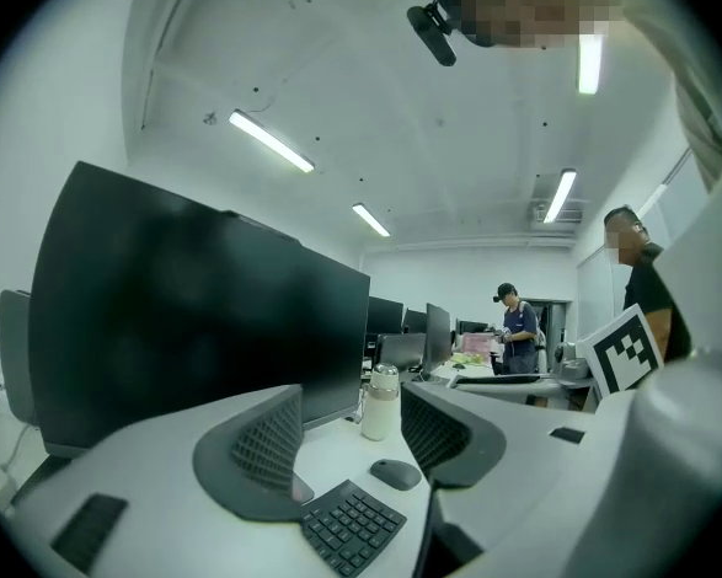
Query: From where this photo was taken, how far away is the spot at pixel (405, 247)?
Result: 427.7 centimetres
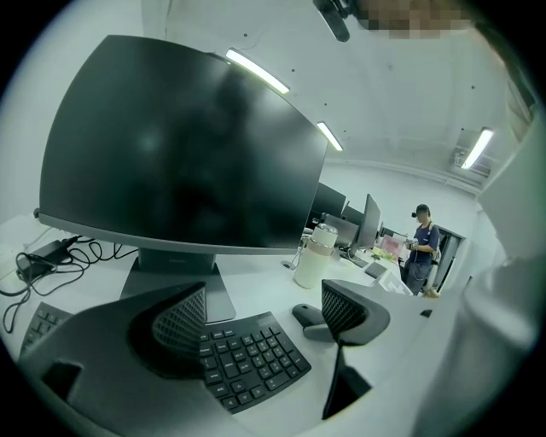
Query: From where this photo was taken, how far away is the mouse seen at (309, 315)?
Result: 23.9 centimetres
